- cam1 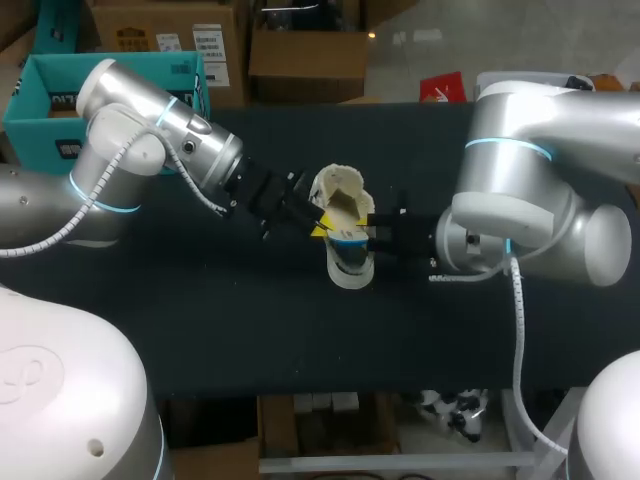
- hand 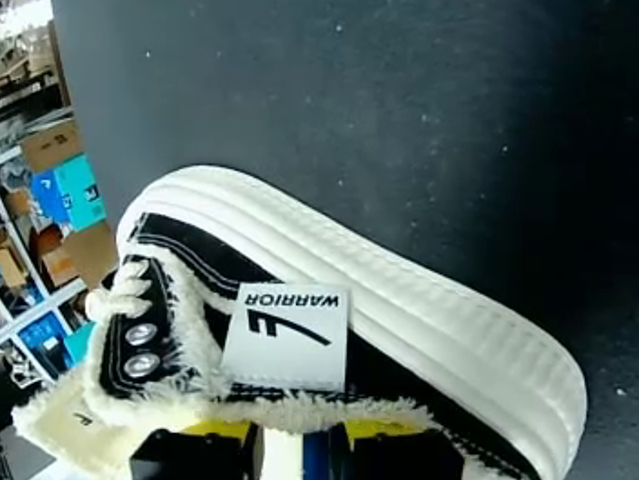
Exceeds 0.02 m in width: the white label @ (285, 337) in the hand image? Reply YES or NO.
YES.
